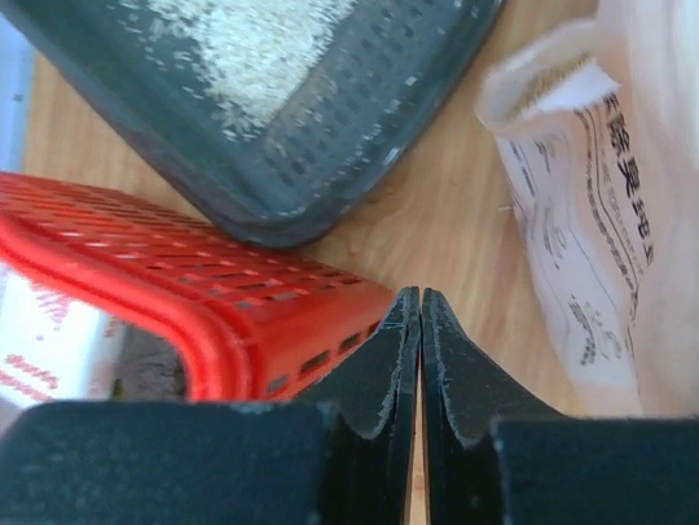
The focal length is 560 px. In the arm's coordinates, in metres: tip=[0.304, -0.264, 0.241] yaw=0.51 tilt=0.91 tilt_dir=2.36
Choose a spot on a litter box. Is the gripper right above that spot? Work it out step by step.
Litter box: pixel (276, 184)
Spot straight below the gripper: (540, 254)
Offset right in the picture ≈ -0.145 m
Offset up in the picture ≈ 0.042 m
Picture right, in the arm's axes = (cos(yaw), sin(yaw)) = (cos(0.51), sin(0.51)) = (0.873, 0.488)
Picture up, in the arm's axes = (-sin(yaw), cos(yaw)) = (-0.488, 0.873)
Move = offset right · picture right + offset up · picture up = -0.145 · (0.873, 0.488) + 0.042 · (-0.488, 0.873) = (-0.147, -0.034) m
Goal = tip + move = (0.304, -0.264) + (-0.147, -0.034) = (0.157, -0.298) m
Distance to move = √((-0.147)² + (-0.034)²) = 0.151 m
Lined up (within 0.02 m)? 0.151 ≥ 0.02, so no
